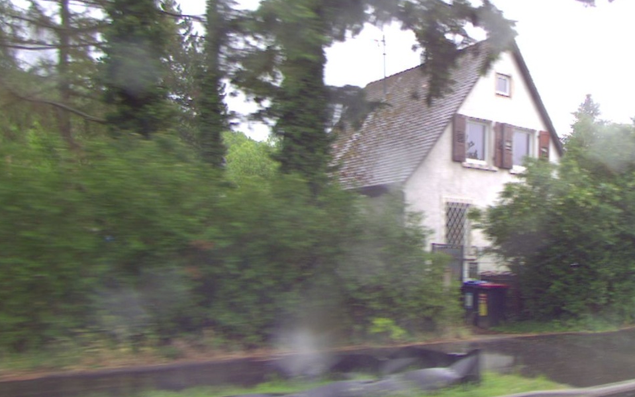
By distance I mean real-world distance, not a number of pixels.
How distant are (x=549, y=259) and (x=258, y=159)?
67.7 metres

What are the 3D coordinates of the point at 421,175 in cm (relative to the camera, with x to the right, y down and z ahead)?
(316, -68, 1959)

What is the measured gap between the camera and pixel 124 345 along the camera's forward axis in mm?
8923

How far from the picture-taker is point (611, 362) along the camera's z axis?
13370mm

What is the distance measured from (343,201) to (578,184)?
557cm

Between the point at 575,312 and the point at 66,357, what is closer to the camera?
the point at 66,357

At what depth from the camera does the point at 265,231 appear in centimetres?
969

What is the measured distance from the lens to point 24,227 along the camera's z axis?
8273 mm

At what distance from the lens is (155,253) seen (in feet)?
29.5

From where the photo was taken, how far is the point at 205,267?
950 centimetres

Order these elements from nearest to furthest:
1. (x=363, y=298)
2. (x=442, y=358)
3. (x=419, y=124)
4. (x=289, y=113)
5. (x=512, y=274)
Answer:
1. (x=442, y=358)
2. (x=363, y=298)
3. (x=289, y=113)
4. (x=512, y=274)
5. (x=419, y=124)

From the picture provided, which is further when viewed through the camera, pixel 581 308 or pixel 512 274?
pixel 512 274

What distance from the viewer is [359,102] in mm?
13306

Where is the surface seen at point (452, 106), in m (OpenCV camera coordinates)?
(4.24, -2.77, 20.22)

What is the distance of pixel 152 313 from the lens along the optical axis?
9328 mm

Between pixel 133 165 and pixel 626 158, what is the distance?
33.3ft

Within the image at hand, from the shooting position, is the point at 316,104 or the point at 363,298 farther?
the point at 316,104

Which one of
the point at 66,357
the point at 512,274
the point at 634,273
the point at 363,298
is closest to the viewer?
the point at 66,357

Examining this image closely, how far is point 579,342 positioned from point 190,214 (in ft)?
29.3

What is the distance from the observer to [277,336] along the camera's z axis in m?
9.98

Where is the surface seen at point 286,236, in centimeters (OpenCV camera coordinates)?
(-42, 51, 920)

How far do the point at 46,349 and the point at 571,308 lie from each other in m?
10.4

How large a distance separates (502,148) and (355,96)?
31.8ft
